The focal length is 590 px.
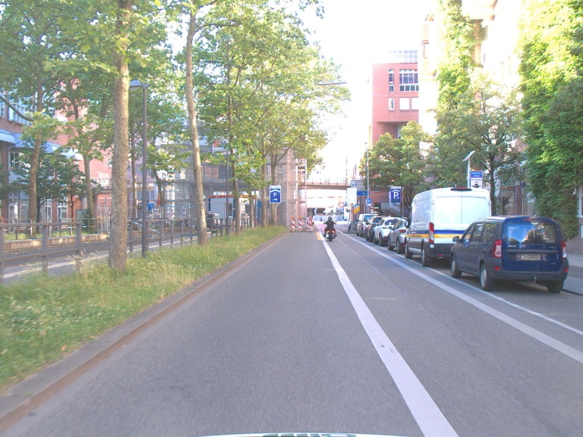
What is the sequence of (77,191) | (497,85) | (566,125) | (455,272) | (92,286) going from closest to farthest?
(92,286)
(455,272)
(566,125)
(497,85)
(77,191)

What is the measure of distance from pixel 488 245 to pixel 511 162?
20.2 meters

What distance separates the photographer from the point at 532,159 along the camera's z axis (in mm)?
27125

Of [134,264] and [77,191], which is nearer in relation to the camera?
[134,264]

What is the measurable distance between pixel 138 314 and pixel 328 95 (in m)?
43.8

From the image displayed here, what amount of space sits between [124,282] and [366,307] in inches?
176

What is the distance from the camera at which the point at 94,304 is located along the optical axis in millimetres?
8006

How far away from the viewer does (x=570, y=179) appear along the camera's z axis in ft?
82.3

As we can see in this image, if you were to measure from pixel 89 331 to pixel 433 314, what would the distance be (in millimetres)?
5321

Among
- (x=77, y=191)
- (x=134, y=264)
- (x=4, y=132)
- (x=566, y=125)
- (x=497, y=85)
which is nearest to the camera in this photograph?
(x=134, y=264)

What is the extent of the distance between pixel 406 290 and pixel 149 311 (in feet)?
19.6

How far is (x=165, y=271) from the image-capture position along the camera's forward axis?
12.5 m

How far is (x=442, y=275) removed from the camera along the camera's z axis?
15980mm

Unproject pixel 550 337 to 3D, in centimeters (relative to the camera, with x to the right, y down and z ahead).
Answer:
(337, 147, 775)

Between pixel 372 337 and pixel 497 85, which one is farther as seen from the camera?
pixel 497 85

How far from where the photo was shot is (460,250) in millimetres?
15515

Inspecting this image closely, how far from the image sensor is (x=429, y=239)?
19.0 meters

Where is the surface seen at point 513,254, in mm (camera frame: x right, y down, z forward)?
(4638, 713, 12383)

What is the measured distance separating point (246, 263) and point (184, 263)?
449 cm

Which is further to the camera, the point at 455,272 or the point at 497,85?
the point at 497,85

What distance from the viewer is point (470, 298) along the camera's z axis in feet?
37.5

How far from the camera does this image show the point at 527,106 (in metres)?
28.0

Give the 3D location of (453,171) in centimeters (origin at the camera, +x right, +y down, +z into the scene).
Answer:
(1091, -302, 3980)
